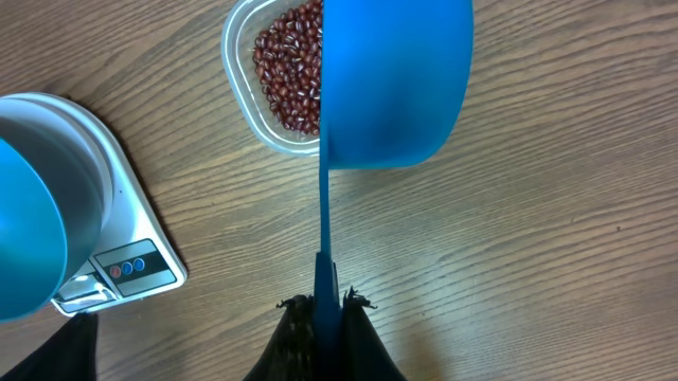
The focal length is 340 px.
Q: distance between point (105, 146) and point (364, 323) in cm? Digits only. -> 32.4
Could you work out the distance between point (127, 168) and point (217, 350) in cm? Digits only. -> 22.3
Tell me the distance between the camera and point (364, 323). (in cm) Digits only. -> 7.5
camera to point (127, 168) distance pls
(in cm) Digits only. -> 32.0
